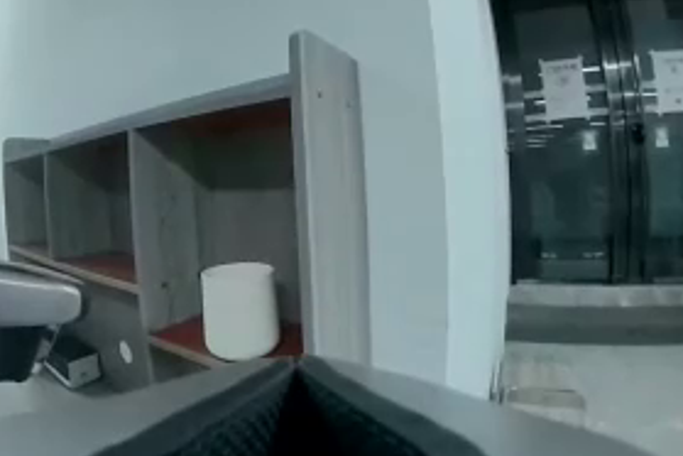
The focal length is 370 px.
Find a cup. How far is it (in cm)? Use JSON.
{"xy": [238, 310], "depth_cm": 39.4}
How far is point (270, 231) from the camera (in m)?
0.501
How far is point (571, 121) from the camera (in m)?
2.478
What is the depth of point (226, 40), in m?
0.550
